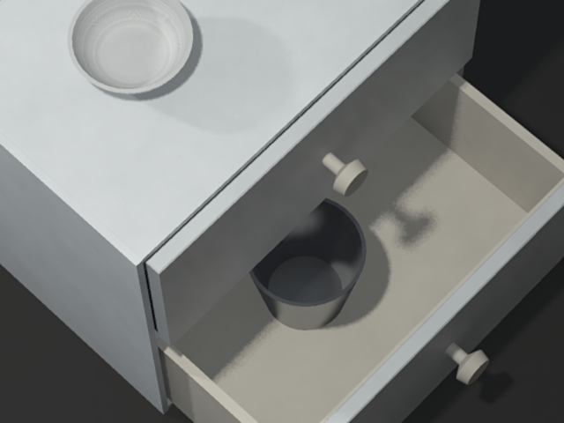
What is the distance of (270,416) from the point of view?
159.8cm

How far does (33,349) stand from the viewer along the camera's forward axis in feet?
5.354

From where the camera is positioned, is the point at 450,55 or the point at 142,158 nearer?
the point at 142,158

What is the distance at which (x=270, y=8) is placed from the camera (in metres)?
1.428

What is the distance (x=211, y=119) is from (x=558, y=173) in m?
0.310

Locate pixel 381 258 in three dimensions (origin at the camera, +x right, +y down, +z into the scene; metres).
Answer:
(0.077, 0.037, 1.651)

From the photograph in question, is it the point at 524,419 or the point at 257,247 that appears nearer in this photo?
the point at 257,247

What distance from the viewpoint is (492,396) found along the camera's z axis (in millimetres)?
1612

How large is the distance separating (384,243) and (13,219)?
30.6 centimetres

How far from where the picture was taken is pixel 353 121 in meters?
1.454

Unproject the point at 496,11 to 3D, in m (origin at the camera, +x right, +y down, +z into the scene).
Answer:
(0.177, -0.165, 1.753)

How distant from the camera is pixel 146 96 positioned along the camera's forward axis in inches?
55.17

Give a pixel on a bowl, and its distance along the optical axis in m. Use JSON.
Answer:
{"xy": [129, 43], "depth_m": 1.414}

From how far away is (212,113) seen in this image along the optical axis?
1.396 m

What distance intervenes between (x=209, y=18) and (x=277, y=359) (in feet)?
1.024

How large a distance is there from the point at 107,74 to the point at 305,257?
1.005 ft

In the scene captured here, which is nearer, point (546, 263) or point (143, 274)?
point (143, 274)

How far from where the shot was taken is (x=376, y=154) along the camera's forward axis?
66.49 inches
